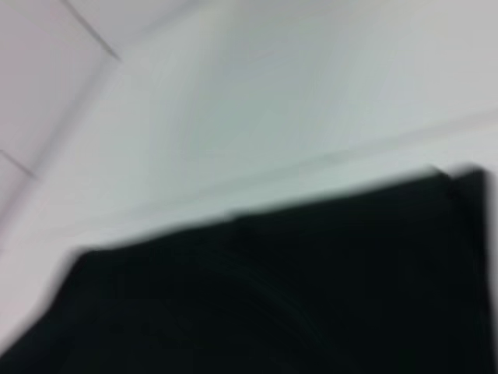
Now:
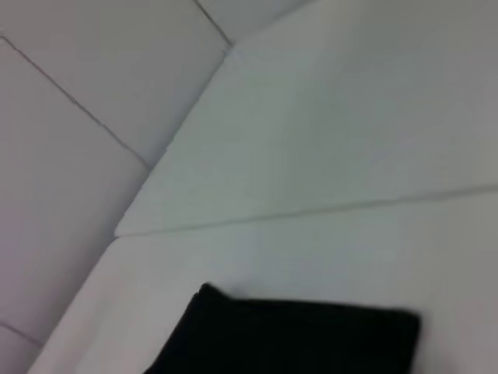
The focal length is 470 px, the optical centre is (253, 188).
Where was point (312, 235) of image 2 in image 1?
[176, 217]
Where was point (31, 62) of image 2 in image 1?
out of view
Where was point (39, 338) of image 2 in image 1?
out of view
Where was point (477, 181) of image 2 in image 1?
[304, 158]
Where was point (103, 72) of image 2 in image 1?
out of view
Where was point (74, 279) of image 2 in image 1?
out of view
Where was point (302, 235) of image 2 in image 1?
[168, 218]
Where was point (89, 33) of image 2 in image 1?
out of view
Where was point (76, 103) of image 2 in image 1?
out of view
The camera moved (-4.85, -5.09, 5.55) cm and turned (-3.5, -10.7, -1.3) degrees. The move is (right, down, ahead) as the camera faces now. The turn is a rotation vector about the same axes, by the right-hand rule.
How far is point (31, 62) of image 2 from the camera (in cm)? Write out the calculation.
In image 1: out of view, so can't triangulate
Estimated depth ≈ 85.8 cm
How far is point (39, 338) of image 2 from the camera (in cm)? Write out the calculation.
In image 1: out of view, so can't triangulate
Estimated depth ≈ 84.1 cm
